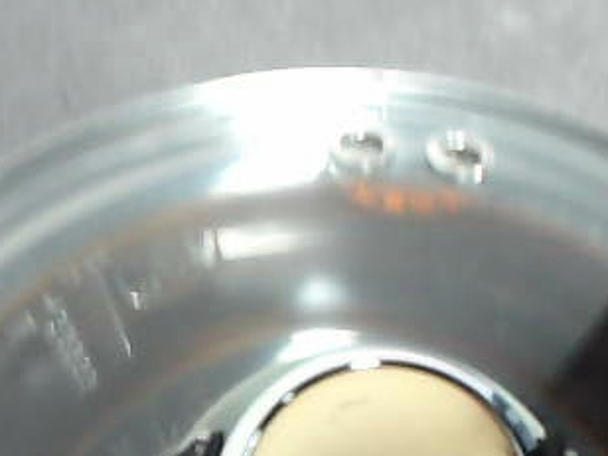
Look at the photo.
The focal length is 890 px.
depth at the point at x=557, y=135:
0.221 meters
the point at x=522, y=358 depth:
0.237 meters
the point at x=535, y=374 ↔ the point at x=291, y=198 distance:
0.082 meters
